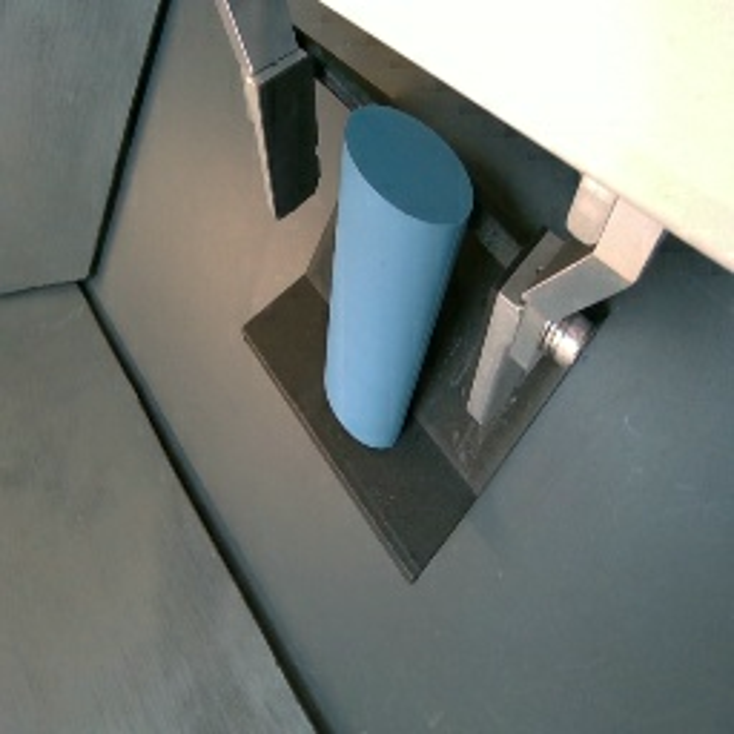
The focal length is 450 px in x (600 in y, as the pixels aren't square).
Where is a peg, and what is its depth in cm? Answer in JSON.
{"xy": [388, 288], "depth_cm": 13.2}
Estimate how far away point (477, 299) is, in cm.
18.6
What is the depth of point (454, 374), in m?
0.20
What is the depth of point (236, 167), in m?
0.26
